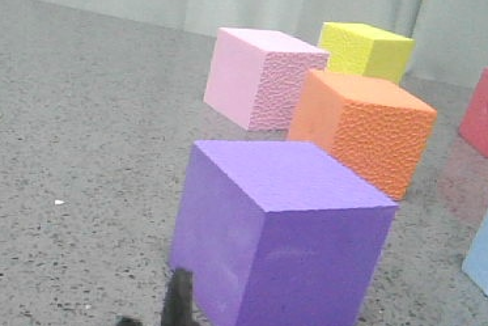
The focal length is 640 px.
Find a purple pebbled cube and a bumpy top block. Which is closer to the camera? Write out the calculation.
Purple pebbled cube: at (279, 236), depth ~ 22.2 cm
Bumpy top block: at (366, 50), depth ~ 56.4 cm
Depths: 22.2 < 56.4
Closer: purple pebbled cube
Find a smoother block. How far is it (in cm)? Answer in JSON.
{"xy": [259, 66], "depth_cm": 44.7}
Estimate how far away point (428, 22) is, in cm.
71.7
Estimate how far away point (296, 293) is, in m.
0.239
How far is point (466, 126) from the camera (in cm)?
54.8
